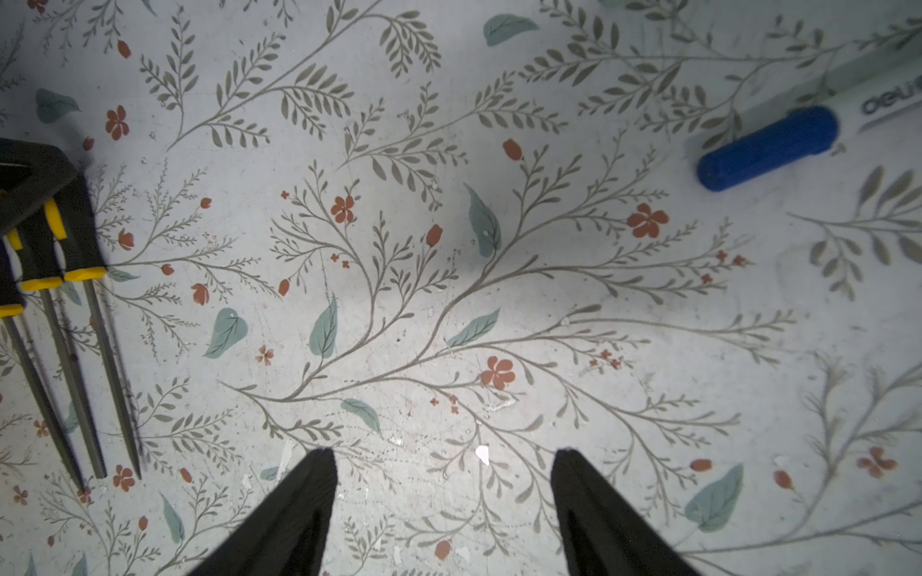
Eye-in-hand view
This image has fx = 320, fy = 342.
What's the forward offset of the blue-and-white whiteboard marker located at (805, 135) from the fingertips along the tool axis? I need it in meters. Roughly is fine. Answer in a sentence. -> Depth-wise, along the approach, the blue-and-white whiteboard marker located at (805, 135) lies in front of the fingers by 0.06m.
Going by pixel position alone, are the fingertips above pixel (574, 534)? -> Yes.
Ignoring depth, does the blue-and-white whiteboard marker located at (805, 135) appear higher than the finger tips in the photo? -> Yes.
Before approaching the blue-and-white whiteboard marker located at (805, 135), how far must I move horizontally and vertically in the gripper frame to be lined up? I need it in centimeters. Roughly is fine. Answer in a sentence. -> To line the gripper up with the blue-and-white whiteboard marker located at (805, 135) in its own frame, it should move 13cm to the right and 8cm up.
